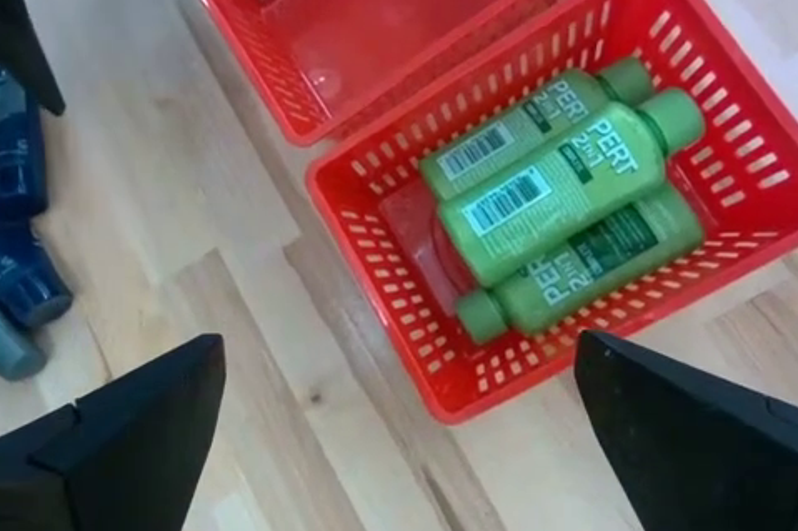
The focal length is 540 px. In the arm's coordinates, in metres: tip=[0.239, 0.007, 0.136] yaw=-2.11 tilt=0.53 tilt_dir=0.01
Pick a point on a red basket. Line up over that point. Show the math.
Red basket: at (765, 140)
Where the gripper would land: (473, 340)
Gap right in the picture ≈ 0.101 m
Gap up in the picture ≈ 0.070 m
Picture right, in the arm's axes = (cos(yaw), sin(yaw)) = (cos(-2.11), sin(-2.11)) = (-0.513, -0.858)
Picture up, in the arm's axes = (-sin(yaw), cos(yaw)) = (0.858, -0.513)
Move = gap right × picture right + gap up × picture up = 0.101 × (-0.513, -0.858) + 0.070 × (0.858, -0.513) = (0.008, -0.123) m
Target = tip + move = (0.239, 0.007) + (0.008, -0.123) = (0.247, -0.116) m
Length of the move = √(0.008² + (-0.123)²) = 0.123 m
Lined up before moving (within 0.02 m)? 0.123 ≥ 0.02, so no
